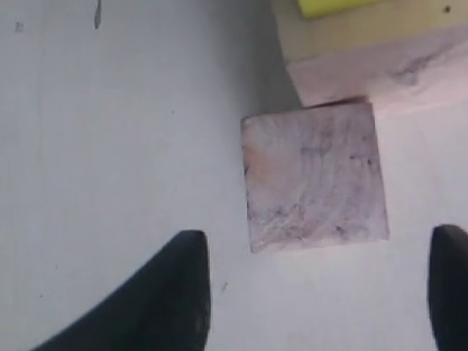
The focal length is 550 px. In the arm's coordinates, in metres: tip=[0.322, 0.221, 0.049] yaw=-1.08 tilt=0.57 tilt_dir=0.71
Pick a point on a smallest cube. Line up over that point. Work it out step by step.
Smallest cube: at (312, 167)
Spot straight below the gripper: (340, 253)
Error right in the picture ≈ -0.005 m
Error up in the picture ≈ 0.025 m
Picture right, in the arm's axes = (cos(yaw), sin(yaw)) = (cos(-1.08), sin(-1.08)) = (0.471, -0.882)
Picture up, in the arm's axes = (-sin(yaw), cos(yaw)) = (0.882, 0.471)
Move = error right × picture right + error up × picture up = -0.005 × (0.471, -0.882) + 0.025 × (0.882, 0.471) = (0.020, 0.016) m
Target = tip + move = (0.322, 0.221) + (0.020, 0.016) = (0.342, 0.237) m
Distance to move = √(0.020² + 0.016²) = 0.026 m
Lined up before moving (within 0.02 m)? 0.026 ≥ 0.02, so no
